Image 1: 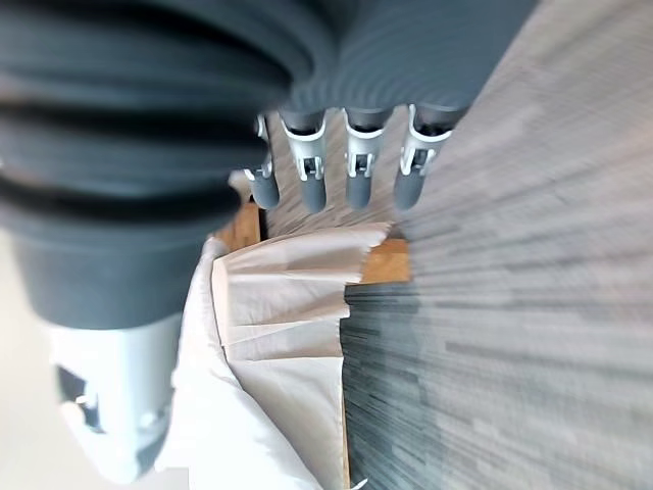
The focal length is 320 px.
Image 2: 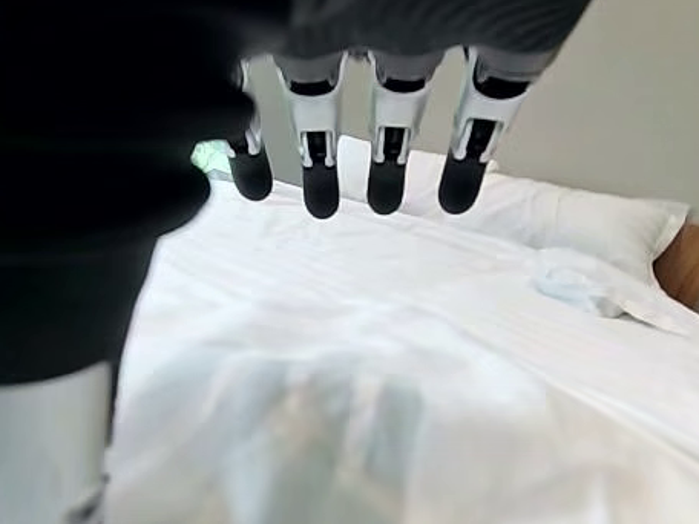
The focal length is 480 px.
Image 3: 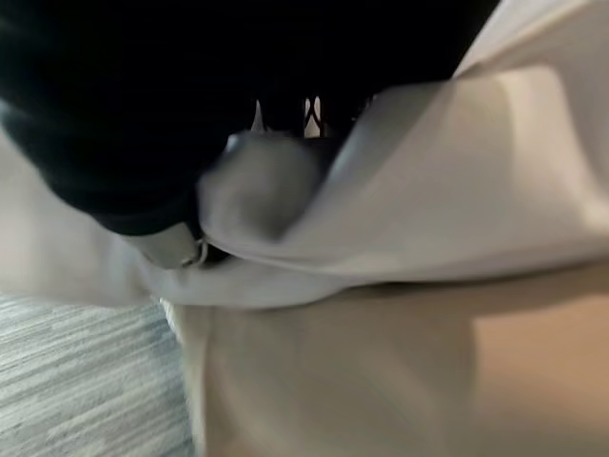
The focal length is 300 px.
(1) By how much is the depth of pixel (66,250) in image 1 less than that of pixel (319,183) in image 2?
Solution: 14.5 centimetres
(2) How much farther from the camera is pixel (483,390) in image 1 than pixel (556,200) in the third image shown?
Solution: 74.3 centimetres
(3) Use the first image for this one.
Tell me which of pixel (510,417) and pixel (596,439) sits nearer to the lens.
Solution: Pixel (596,439)
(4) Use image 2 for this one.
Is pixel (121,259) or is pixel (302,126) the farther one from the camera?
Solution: Pixel (302,126)
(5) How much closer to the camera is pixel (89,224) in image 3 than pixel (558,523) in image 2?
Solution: 6.5 centimetres
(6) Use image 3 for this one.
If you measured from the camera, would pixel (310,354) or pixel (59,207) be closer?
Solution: Pixel (310,354)
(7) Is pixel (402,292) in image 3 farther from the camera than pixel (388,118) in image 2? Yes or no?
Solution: No
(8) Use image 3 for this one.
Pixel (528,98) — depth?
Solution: 7.3 centimetres
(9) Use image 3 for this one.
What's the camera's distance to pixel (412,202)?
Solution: 7.8 centimetres
